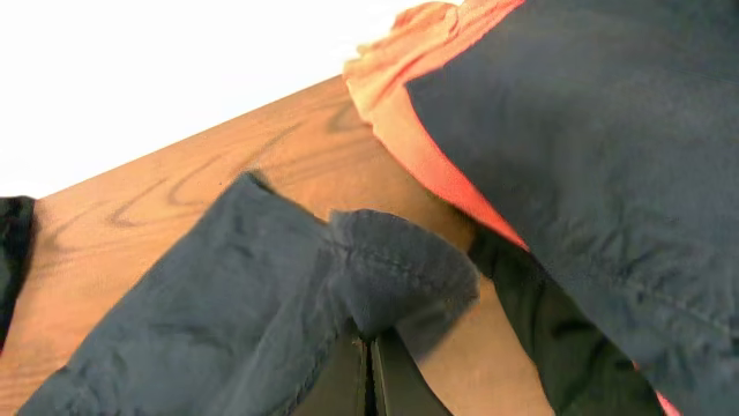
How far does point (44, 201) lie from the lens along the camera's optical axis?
580mm

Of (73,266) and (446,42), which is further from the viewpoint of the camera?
(73,266)

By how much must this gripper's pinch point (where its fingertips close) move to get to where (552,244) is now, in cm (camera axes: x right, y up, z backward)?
(14.6, 0.5, -19.6)

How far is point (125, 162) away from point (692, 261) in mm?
673

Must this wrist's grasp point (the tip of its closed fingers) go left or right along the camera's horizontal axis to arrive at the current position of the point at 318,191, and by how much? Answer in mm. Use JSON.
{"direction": "left", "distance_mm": 55}

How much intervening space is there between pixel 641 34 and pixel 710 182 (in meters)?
0.172

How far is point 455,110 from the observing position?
38.9cm

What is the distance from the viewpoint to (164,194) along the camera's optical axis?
1.657 ft

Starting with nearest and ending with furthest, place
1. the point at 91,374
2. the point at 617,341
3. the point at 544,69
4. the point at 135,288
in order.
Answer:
the point at 617,341 < the point at 544,69 < the point at 91,374 < the point at 135,288

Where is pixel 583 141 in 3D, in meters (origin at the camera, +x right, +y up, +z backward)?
(0.185, 0.055, -0.316)

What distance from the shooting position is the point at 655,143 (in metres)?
0.298

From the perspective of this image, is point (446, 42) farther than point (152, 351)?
Yes

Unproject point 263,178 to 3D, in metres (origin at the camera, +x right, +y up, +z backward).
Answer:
(-0.127, 0.034, -0.465)

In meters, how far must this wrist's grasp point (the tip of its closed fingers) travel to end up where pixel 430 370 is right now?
0.244

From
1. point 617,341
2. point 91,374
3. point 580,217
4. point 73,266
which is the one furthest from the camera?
point 73,266

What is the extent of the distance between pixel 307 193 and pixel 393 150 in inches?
4.32

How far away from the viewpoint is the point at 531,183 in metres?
0.319

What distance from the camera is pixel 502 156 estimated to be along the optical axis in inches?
13.48

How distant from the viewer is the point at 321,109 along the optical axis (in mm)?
492

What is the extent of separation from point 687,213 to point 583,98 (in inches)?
4.97

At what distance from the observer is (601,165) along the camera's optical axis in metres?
0.302

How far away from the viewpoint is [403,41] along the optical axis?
45.3cm

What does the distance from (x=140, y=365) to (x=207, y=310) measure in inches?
3.41

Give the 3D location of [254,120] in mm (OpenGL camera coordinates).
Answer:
(-155, 119, -520)

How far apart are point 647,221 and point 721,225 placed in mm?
43

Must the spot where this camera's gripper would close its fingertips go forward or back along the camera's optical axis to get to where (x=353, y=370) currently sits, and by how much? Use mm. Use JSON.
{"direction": "back", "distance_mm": 27}

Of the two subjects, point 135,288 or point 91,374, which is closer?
point 91,374
